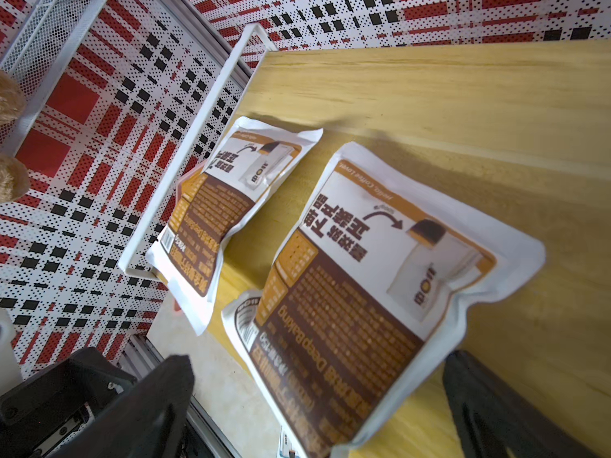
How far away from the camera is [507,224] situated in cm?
10.5

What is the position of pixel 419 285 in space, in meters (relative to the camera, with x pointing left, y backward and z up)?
(-0.040, -0.095, -0.018)

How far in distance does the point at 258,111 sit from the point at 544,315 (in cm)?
20.7

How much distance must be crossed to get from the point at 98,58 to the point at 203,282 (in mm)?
657

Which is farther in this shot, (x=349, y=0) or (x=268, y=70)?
(x=349, y=0)

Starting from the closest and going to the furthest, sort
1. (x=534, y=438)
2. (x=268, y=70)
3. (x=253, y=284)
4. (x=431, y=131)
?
1. (x=534, y=438)
2. (x=431, y=131)
3. (x=253, y=284)
4. (x=268, y=70)

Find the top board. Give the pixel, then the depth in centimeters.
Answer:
[513, 105], 11.7 centimeters

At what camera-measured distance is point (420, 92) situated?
0.470 feet

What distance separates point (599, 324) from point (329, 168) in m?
0.110

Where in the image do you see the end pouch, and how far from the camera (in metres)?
(216, 206), 0.159 metres

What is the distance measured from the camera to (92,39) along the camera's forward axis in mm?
546

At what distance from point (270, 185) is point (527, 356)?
4.98 inches

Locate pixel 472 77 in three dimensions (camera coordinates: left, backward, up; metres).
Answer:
(-0.083, -0.131, 0.071)

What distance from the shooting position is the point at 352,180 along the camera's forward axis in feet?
0.395

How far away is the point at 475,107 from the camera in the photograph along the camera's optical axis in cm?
12.5

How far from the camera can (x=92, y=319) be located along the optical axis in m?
0.691

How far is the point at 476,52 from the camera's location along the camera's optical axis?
0.135 meters

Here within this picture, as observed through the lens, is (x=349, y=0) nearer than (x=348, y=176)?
No

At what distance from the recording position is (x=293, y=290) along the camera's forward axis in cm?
11.7
